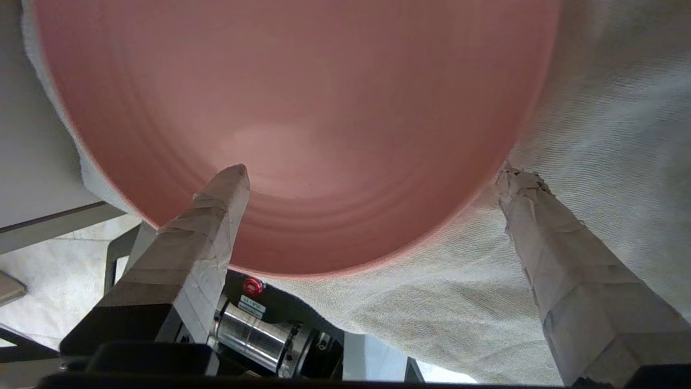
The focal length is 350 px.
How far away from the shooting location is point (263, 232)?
7.22 inches

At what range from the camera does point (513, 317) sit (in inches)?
6.28

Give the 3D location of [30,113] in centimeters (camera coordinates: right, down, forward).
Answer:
(-20.1, -5.2, 21.7)

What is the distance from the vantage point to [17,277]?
3.873 feet

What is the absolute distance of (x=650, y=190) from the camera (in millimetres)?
122

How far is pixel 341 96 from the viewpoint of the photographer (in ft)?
0.52

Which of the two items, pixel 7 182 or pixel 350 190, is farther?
pixel 7 182

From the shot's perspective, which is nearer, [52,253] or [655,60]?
[655,60]

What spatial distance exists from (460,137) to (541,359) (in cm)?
11.2

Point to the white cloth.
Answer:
(604, 107)

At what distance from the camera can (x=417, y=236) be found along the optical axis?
0.485ft

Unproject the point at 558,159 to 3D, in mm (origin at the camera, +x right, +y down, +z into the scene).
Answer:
(79, -14, 130)

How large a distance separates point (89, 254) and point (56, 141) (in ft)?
3.26

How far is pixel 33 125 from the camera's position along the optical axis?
21.9 cm

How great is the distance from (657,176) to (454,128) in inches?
2.82

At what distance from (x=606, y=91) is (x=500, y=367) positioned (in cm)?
13.2

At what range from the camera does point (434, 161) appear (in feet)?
0.48

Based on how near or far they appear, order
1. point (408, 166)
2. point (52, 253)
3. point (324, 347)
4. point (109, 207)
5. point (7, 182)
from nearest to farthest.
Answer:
point (408, 166)
point (7, 182)
point (109, 207)
point (324, 347)
point (52, 253)
